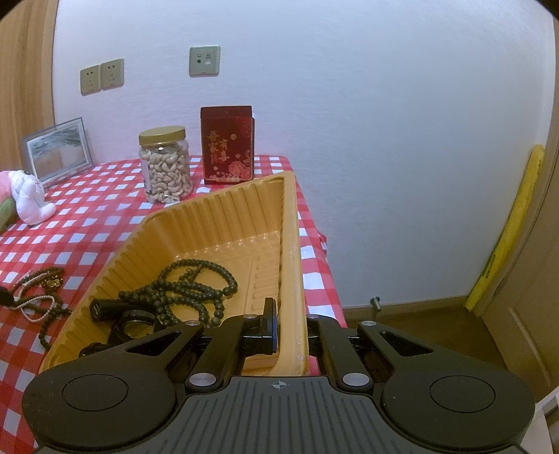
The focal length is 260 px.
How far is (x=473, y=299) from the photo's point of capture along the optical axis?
3.935ft

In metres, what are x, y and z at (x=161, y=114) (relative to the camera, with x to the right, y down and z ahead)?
(-0.339, -0.368, 0.638)

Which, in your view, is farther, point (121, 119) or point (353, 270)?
point (353, 270)

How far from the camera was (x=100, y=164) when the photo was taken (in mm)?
667

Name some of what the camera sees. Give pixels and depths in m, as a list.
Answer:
- yellow tray (224, 223): 0.326 m

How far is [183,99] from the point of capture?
0.62 m

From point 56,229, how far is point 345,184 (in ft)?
2.63

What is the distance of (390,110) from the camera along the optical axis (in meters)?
0.68

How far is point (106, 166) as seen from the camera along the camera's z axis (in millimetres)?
649

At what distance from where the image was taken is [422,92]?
635mm

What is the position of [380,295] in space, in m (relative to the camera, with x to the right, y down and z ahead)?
(0.477, 0.253, 1.139)

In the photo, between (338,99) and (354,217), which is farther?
(354,217)

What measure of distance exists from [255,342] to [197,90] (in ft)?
2.39

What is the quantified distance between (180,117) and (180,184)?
325 millimetres

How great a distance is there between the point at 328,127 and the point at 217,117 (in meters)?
0.37

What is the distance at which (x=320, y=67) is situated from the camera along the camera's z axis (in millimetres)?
599

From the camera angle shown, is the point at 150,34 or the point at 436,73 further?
the point at 436,73

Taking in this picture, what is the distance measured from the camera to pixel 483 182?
2.700 ft
